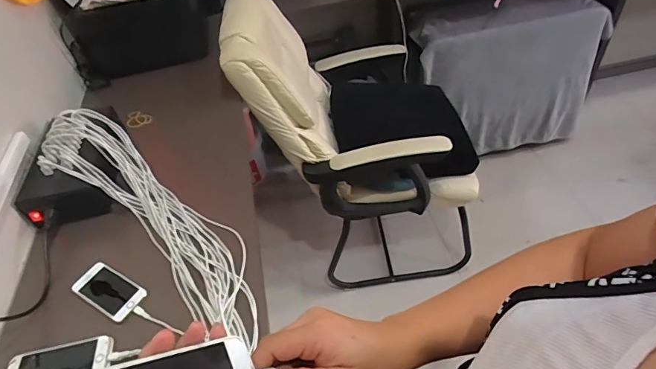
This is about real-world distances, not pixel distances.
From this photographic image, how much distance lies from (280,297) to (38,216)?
0.872 metres

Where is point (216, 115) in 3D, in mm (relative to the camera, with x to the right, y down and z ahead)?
(-311, -191, 1158)

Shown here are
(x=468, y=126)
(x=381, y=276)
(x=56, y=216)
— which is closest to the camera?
(x=56, y=216)

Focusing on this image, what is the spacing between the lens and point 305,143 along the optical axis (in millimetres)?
1077

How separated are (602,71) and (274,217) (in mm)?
1831

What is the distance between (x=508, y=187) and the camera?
5.707 feet

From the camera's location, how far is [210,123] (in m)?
1.165

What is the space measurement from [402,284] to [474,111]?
753mm

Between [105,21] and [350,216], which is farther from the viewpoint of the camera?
[350,216]

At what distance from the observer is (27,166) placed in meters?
0.781

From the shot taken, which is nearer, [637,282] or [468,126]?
[637,282]

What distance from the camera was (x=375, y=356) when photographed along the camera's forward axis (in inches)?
11.81

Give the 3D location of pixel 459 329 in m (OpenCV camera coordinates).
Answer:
(0.106, 0.117, 0.335)

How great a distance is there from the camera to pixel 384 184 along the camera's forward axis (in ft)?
3.921

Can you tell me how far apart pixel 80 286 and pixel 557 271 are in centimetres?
67.5

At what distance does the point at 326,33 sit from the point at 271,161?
1.962 ft

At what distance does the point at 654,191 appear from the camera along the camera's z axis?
164.3 centimetres

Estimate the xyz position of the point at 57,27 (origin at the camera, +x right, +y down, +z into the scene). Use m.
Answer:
(-0.649, -0.378, 1.006)

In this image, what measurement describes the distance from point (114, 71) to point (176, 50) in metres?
0.175

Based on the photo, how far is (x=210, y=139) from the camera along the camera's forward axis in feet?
3.853

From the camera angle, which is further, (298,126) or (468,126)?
(468,126)

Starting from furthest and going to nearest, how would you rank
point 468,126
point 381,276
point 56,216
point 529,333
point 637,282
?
point 468,126
point 381,276
point 56,216
point 529,333
point 637,282

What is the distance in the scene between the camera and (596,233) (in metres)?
0.364
